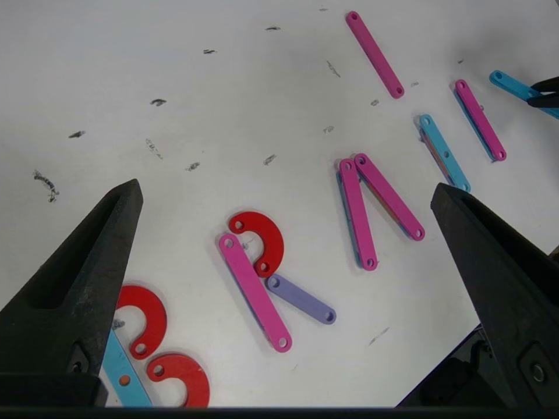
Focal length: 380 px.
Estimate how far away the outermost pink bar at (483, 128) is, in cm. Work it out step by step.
Actual span: about 13.0 cm
Edge pixels: (457, 81), (501, 160)
Span in the image = sqrt((501 - 457)^2 + (160 - 81)^2) = 90 px
Distance = focal length * actual span / span in the image = 380 * 13.0 / 90 = 54.9 cm
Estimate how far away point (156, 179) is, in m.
0.374
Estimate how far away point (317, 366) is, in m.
0.392
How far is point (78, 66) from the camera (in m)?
0.372
